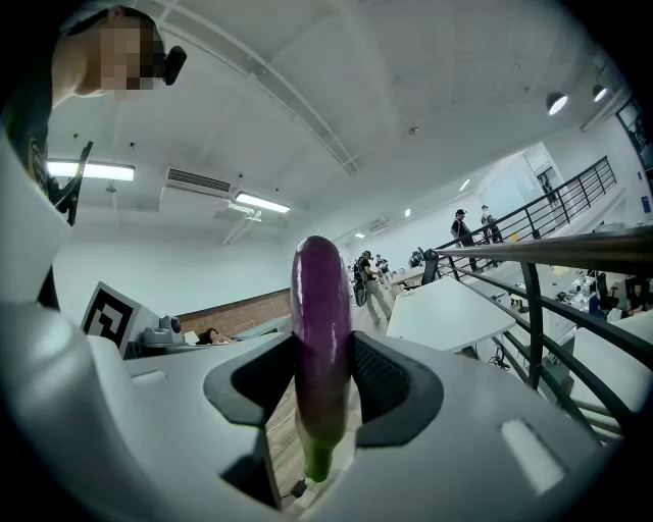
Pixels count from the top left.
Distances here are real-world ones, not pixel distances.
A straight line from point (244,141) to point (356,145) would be 2.1 m long.
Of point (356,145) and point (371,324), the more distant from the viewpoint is point (371,324).
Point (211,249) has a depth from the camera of 2.9 m.
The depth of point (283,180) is 2.9 m.
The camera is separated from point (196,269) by 2.5 m.
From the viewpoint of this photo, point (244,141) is 1.8 m away.
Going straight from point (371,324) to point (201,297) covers 3.5 m.
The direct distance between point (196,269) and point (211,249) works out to 0.6 m.
